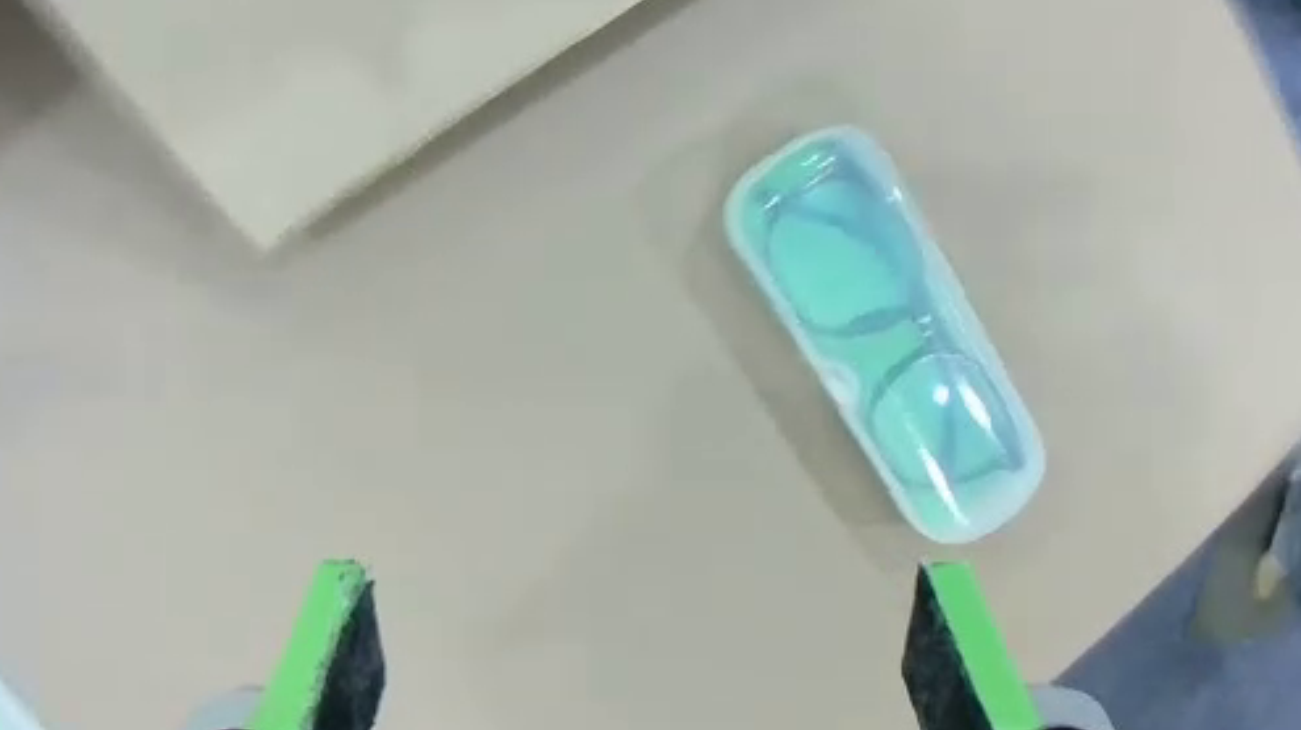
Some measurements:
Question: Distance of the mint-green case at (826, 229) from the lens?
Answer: Roughly 32.3 cm

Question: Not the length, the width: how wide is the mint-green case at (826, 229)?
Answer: Roughly 6.1 cm

